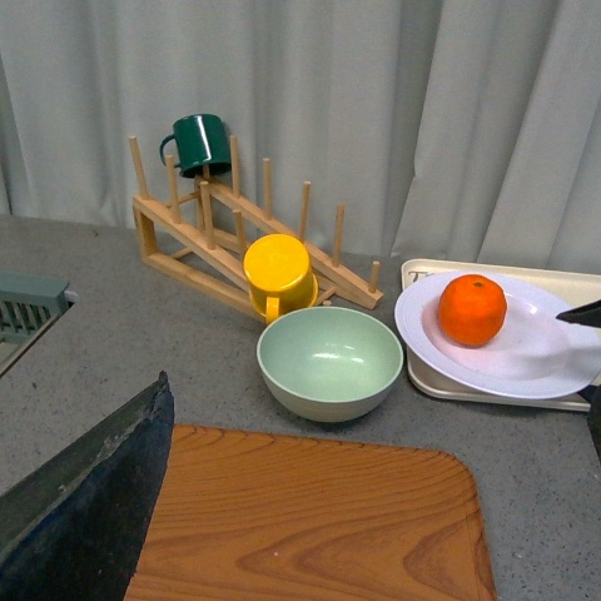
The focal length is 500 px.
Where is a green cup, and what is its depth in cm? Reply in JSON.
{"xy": [200, 140], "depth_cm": 66.6}
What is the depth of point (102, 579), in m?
0.07
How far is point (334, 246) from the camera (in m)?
0.65
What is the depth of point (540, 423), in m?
0.49
